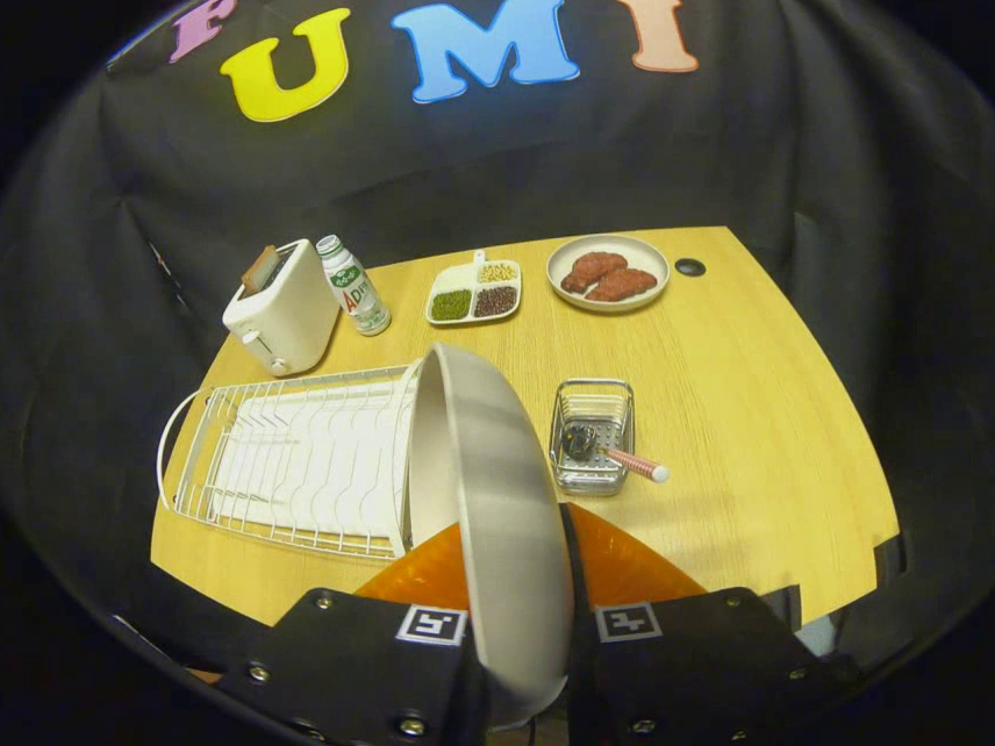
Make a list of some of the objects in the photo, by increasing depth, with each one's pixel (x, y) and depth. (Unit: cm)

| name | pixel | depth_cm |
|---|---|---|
| white dish rack | [310, 463] | 43.7 |
| white toaster | [288, 324] | 49.3 |
| white green bottle | [352, 288] | 52.2 |
| fried chicken piece | [618, 285] | 58.0 |
| fried chicken piece | [589, 267] | 61.9 |
| white plate | [641, 255] | 63.4 |
| white divided dish | [467, 277] | 65.6 |

